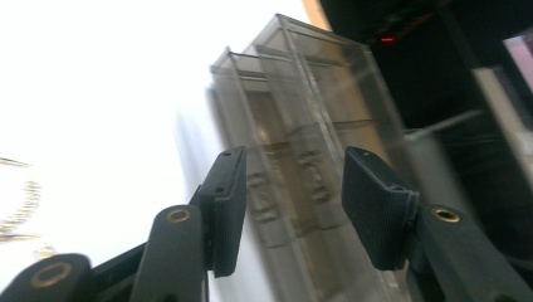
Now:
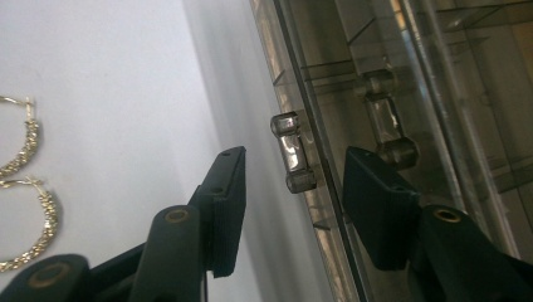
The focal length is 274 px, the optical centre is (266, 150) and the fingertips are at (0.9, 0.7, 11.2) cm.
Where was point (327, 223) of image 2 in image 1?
[282, 243]
